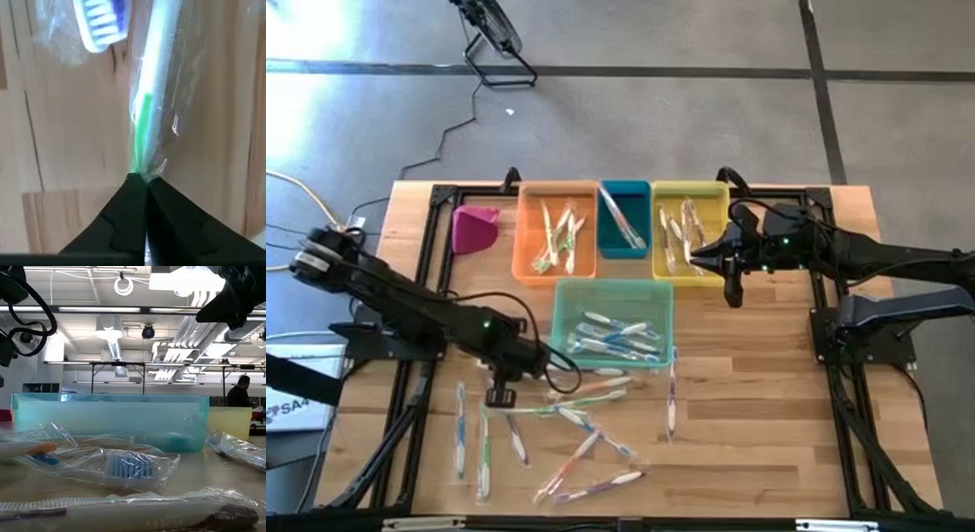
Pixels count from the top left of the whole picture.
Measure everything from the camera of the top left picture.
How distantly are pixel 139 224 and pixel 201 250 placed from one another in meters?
0.016

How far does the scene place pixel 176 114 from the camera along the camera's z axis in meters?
0.118

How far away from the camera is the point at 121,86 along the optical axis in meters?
0.113

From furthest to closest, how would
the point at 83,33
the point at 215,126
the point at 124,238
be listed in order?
1. the point at 215,126
2. the point at 83,33
3. the point at 124,238

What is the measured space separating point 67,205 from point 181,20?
0.262 feet

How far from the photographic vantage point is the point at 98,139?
0.117 metres

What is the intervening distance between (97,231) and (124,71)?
0.203 feet

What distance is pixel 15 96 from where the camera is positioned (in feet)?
0.358

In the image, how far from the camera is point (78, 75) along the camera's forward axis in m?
0.110

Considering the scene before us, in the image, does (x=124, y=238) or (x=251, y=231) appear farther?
(x=251, y=231)

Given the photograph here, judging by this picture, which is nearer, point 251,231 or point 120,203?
point 120,203

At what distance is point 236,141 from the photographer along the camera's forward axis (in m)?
0.124

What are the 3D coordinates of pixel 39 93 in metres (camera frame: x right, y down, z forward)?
(-0.033, -0.014, 0.110)

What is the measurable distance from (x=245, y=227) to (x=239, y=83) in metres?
0.060

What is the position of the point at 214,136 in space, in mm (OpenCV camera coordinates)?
(31, 1, 122)

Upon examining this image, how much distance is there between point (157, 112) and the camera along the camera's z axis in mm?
113

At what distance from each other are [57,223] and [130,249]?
71mm

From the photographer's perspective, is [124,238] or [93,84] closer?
[124,238]

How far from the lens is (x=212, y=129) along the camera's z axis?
12.1 centimetres

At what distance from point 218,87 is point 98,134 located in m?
0.047

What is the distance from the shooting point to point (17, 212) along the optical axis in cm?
12.0

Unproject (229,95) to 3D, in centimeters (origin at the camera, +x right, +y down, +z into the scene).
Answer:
(3.5, -1.4, 11.9)

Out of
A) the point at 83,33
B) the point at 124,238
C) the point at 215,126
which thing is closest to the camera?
the point at 124,238
